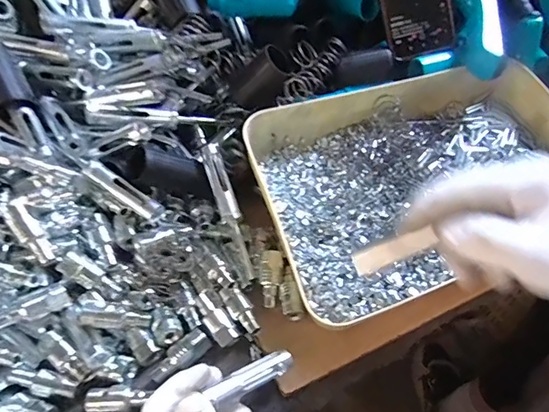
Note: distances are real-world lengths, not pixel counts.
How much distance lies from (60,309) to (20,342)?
47 mm

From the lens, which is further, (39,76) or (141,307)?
(39,76)

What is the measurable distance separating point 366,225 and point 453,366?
1.970 ft

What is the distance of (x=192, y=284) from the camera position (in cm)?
40.5

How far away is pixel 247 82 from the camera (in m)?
0.426

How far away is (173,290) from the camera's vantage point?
40.2 centimetres

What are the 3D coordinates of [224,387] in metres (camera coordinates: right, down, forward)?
(-0.035, 0.130, 0.298)

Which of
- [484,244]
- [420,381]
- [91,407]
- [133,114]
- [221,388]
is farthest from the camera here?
[420,381]

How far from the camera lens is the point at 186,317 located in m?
0.384

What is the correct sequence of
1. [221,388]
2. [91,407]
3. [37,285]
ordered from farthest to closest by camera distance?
[37,285], [91,407], [221,388]

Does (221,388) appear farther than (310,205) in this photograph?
No

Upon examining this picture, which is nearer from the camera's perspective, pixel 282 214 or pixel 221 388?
pixel 221 388

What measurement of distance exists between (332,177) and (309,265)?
11.1 centimetres

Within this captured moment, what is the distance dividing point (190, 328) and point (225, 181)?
137mm

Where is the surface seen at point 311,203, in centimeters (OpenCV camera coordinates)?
(3.7, -0.1, 40.2)

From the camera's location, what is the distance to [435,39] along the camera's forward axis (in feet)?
1.489

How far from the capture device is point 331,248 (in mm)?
360

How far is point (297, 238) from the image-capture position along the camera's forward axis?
1.198ft

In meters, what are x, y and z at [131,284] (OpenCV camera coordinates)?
(-0.125, 0.073, 0.399)

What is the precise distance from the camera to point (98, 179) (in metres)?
0.408

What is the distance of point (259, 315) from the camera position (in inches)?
14.84

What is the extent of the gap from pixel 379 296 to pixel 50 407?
0.918 feet

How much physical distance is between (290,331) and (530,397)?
38.8cm
